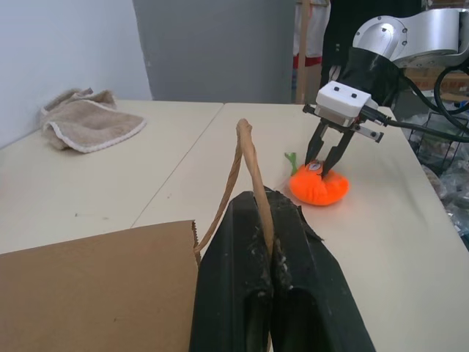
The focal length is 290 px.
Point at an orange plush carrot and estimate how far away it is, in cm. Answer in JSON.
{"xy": [315, 191], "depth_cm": 37.9}
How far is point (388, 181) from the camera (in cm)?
43.8
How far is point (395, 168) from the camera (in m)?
0.468
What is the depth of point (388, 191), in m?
0.418
